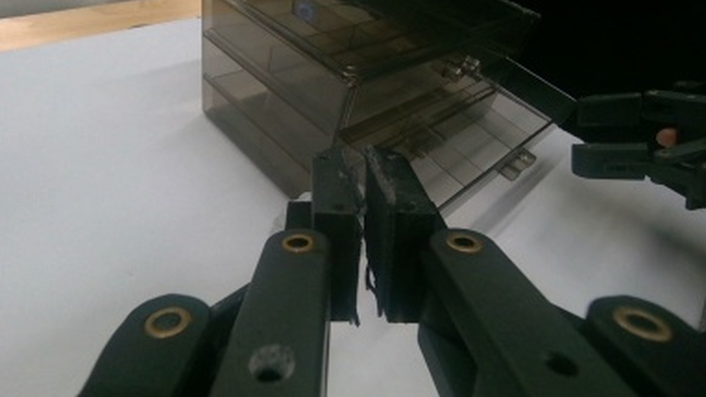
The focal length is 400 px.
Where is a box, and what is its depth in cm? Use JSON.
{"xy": [418, 52], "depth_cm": 23.4}
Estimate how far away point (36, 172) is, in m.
0.248
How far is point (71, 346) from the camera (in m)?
0.184
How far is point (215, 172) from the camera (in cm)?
27.7
